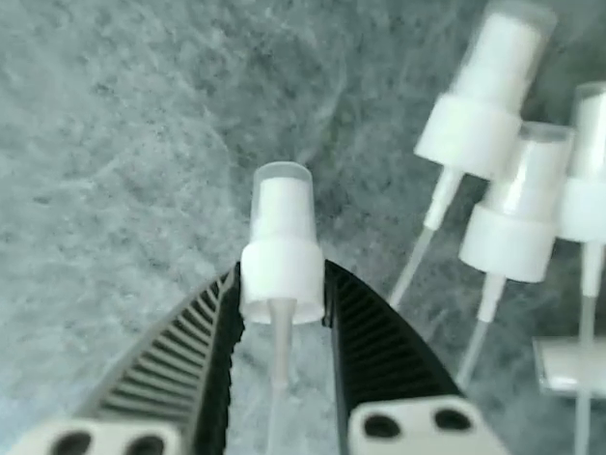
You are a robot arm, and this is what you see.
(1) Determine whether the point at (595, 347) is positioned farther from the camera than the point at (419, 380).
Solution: Yes.
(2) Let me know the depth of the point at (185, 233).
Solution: 13.7 centimetres.
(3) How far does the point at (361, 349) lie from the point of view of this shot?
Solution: 9.4 centimetres.
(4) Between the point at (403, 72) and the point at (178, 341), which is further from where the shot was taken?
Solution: The point at (403, 72).
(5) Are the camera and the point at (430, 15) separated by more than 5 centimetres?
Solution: Yes.
